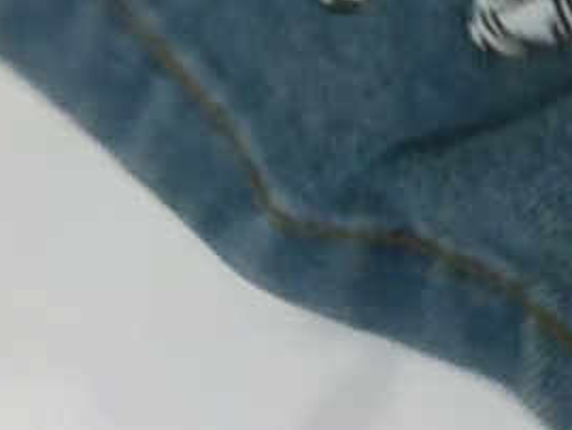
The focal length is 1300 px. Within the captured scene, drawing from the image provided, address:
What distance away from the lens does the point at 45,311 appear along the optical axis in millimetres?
223

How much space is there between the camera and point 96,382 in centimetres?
22.3

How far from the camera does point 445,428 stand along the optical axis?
20.5cm

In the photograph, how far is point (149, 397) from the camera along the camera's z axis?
0.725 feet
